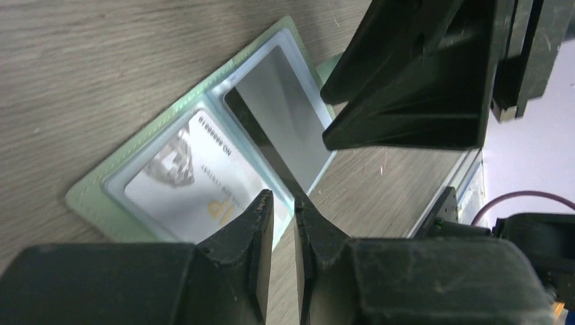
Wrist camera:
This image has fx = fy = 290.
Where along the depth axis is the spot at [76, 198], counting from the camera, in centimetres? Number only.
11.5

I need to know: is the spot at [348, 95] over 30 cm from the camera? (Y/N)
N

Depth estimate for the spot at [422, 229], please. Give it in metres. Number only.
0.366

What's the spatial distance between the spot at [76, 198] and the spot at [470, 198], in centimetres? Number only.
58.7

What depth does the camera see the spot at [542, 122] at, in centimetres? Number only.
50.3

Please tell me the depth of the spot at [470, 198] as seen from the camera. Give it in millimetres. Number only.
527

